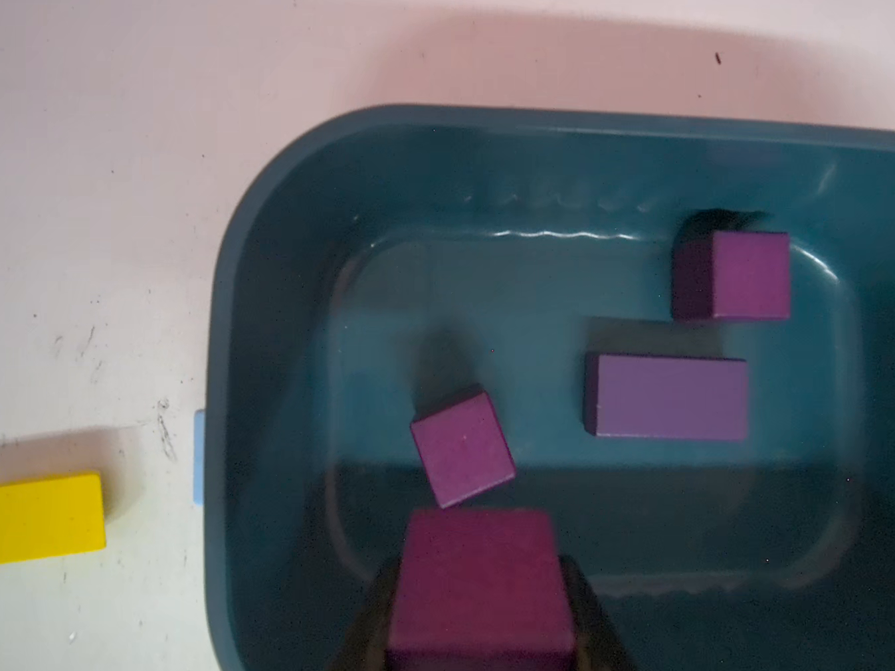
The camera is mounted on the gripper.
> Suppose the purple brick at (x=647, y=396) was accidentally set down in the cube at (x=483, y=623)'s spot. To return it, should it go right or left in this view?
Right
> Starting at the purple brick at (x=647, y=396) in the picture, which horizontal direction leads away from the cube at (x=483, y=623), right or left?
Right
